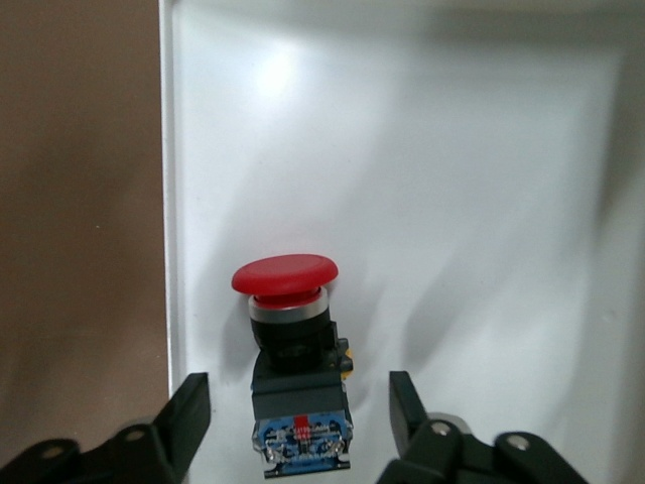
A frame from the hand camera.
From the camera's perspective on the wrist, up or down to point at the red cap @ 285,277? up
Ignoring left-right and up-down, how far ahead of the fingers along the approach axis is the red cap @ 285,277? about 0.046 m
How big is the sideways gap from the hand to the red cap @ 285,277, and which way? left: 0.009 m
